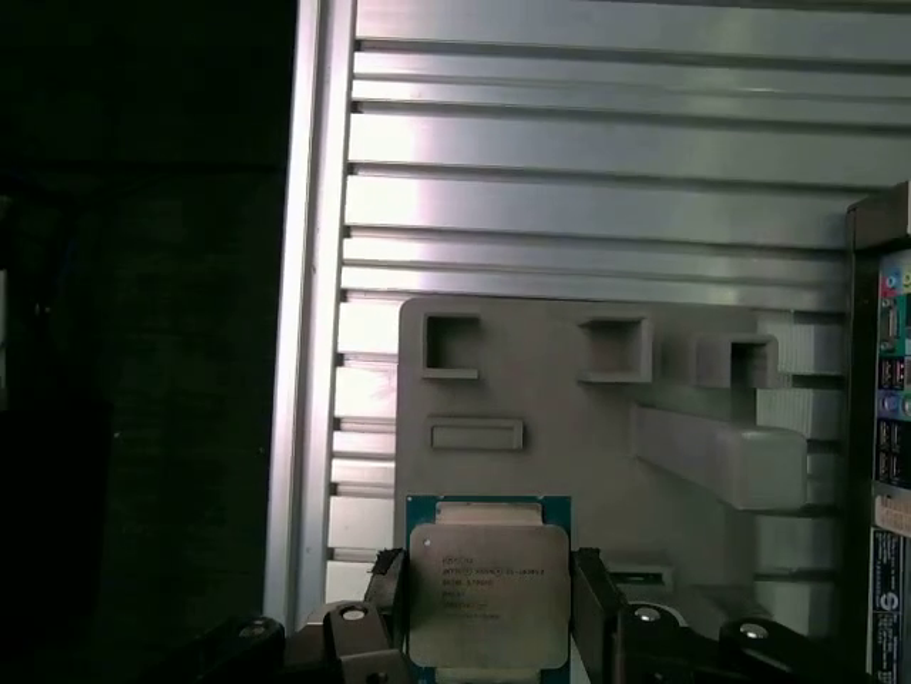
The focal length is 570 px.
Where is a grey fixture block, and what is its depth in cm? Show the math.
Location: (750, 466)
Edges: (713, 493), (725, 421)
Size in pixels = √((725 - 713)² + (493 - 421)²) = 73 px
Real size ≈ 2.8 cm
Depth = focal length · real size / size in pixels = 570 · 2.8 / 73 = 21.9 cm
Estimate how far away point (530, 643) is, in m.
0.149
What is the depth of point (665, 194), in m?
0.350
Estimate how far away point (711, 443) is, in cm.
22.1
